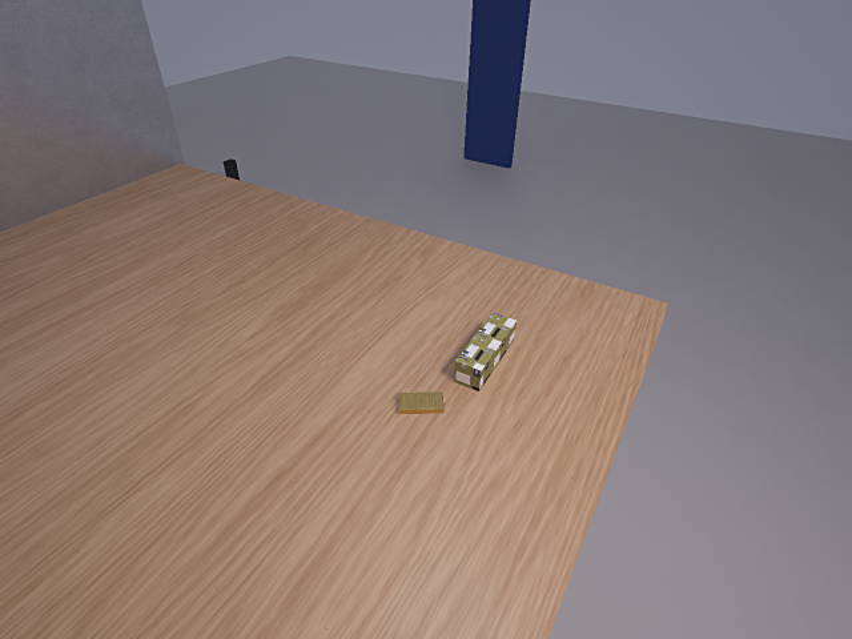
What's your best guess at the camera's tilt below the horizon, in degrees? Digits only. 37
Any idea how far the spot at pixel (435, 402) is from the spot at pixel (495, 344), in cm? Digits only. 11.7
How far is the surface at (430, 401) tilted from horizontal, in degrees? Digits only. 1
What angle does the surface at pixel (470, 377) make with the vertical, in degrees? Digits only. 0
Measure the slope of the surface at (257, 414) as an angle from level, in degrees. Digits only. 0
